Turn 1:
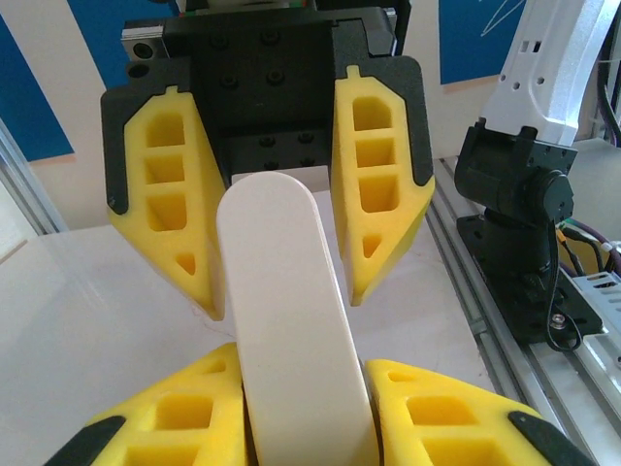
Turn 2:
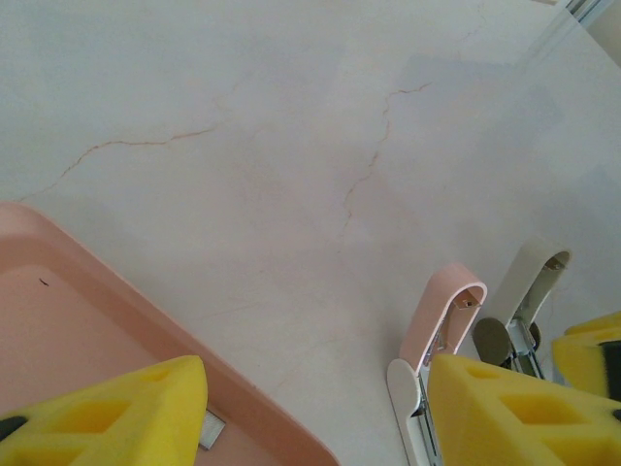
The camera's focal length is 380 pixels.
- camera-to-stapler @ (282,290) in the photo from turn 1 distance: 7.5cm
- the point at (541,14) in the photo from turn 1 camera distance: 28.8cm
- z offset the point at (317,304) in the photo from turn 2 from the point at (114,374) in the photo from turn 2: 5.1cm
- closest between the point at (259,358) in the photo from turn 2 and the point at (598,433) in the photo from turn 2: the point at (598,433) in the photo from turn 2
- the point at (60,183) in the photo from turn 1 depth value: 73.1cm
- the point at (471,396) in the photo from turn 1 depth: 6.9cm
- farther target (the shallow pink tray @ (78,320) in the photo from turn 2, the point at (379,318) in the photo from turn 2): the point at (379,318) in the photo from turn 2
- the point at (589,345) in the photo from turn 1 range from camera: 30.7cm
